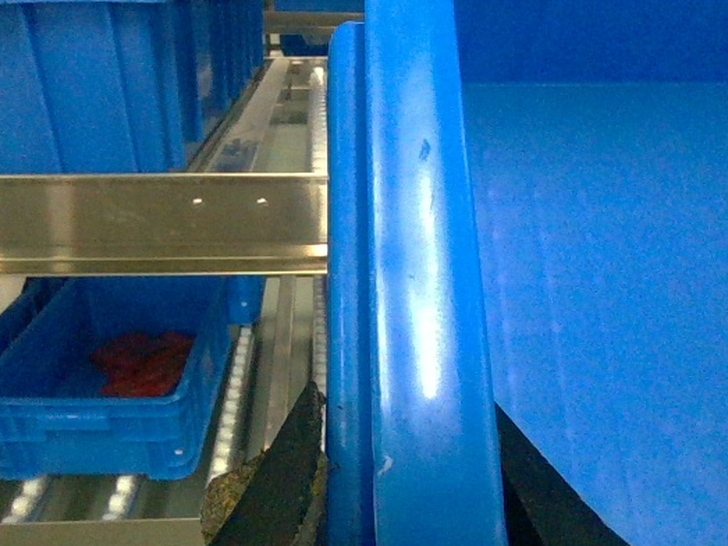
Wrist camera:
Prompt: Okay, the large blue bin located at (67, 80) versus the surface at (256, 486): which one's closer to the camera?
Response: The surface at (256, 486), it seems.

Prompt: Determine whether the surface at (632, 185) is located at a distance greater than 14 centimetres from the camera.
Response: Yep.

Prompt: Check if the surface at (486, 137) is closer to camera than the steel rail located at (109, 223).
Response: Yep.

